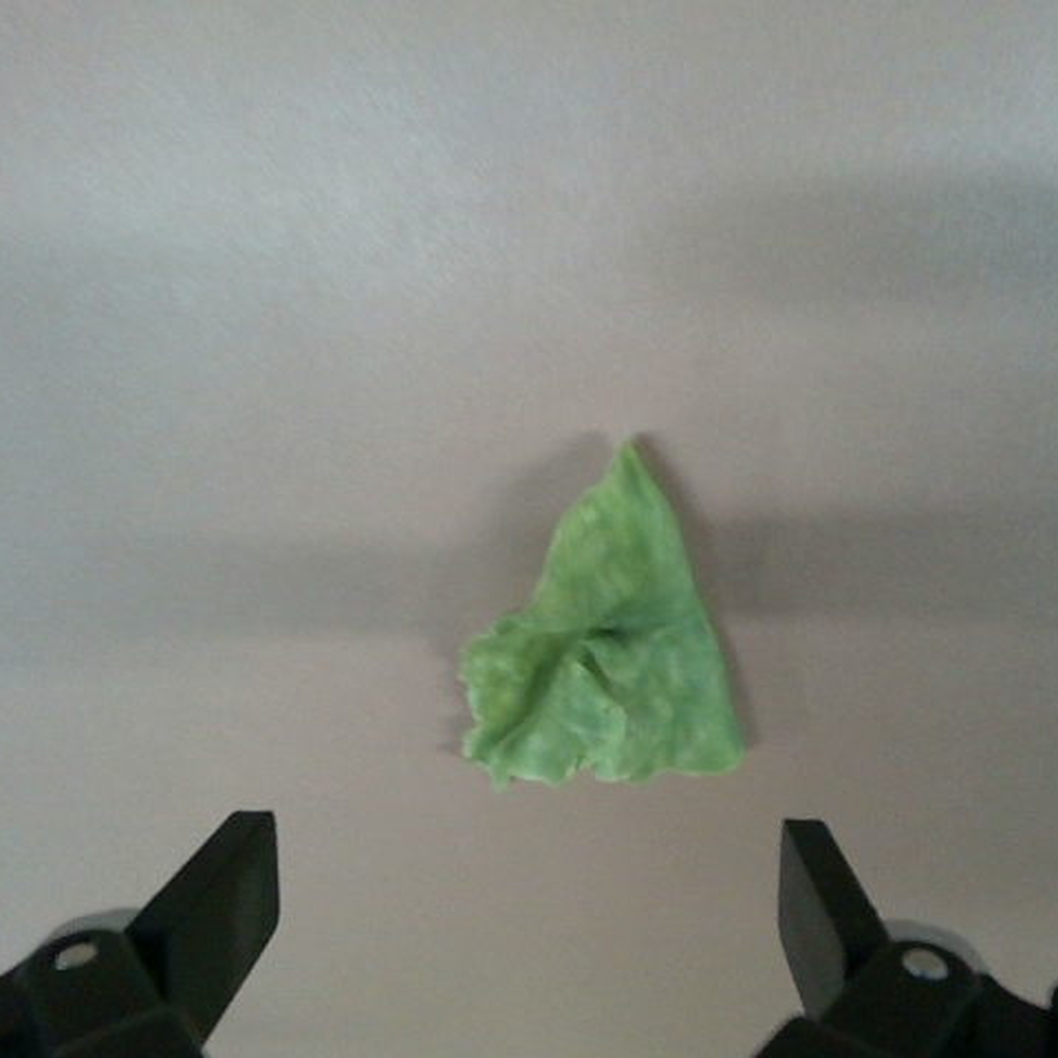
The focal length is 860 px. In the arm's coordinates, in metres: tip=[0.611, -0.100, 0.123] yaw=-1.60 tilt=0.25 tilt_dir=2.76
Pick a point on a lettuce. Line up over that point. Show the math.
Lettuce: at (607, 657)
Where the gripper would land: (584, 614)
Offset right in the image ≈ 0.007 m
Offset up in the image ≈ -0.014 m
Image right, in the arm's axes = (cos(yaw), sin(yaw)) = (cos(-1.60), sin(-1.60)) = (-0.029, -1.000)
Image up, in the arm's axes = (-sin(yaw), cos(yaw)) = (1.000, -0.029)
Move = offset right · image right + offset up · image up = 0.007 · (-0.029, -1.000) + (-0.014) · (1.000, -0.029) = (-0.014, -0.007) m
New position = tip + move = (0.611, -0.100) + (-0.014, -0.007) = (0.597, -0.107) m
Length of the move = √((-0.014)² + (-0.007)²) = 0.016 m
Lined up already (within 0.02 m)? 0.016 < 0.02, so yes
